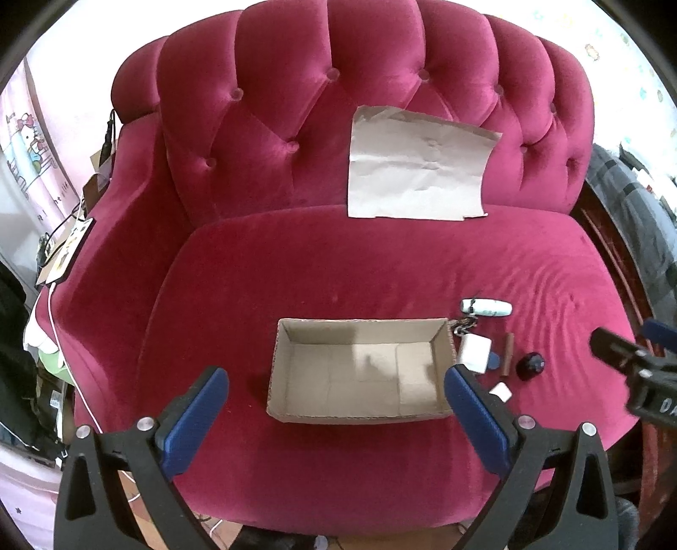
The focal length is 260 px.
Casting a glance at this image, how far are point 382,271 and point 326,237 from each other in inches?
5.03

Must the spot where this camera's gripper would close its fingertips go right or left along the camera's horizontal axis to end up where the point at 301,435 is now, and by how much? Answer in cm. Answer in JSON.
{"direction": "left", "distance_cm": 4.3}

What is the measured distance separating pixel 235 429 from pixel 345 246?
35.3 centimetres

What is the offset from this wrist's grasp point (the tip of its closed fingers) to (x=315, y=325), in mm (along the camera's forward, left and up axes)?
(192, 23, -8)

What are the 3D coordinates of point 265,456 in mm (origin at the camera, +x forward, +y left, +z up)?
(282, 90, -215)

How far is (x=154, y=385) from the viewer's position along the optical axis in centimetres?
33.3

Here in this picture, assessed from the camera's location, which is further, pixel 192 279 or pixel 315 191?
pixel 315 191

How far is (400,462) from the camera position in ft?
0.89

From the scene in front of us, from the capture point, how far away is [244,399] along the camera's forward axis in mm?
325

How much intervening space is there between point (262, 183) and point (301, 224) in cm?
13.0

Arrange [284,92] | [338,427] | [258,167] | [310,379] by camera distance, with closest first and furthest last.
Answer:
[338,427], [310,379], [284,92], [258,167]

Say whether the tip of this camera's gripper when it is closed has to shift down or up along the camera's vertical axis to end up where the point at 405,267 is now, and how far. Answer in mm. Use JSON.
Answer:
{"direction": "up", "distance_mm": 76}

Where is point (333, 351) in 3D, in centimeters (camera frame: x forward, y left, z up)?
(35.8, 0.2, -8.4)

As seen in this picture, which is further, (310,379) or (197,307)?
(197,307)

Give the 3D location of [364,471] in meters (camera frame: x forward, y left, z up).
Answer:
(0.267, -0.038, -0.226)

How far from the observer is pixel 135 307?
375 millimetres

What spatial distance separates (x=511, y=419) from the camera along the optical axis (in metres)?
0.07

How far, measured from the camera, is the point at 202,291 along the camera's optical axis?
0.43 meters

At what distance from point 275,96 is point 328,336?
1.466ft

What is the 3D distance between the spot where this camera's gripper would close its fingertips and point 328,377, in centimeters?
22.3

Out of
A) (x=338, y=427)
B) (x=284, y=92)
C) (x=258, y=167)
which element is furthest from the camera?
(x=258, y=167)

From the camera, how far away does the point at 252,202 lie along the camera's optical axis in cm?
53.7

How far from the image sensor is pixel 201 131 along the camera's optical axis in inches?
16.30

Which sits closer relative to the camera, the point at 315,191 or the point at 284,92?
the point at 284,92

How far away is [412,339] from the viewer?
347mm

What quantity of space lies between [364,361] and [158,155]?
1.911ft

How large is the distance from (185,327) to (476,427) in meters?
0.44
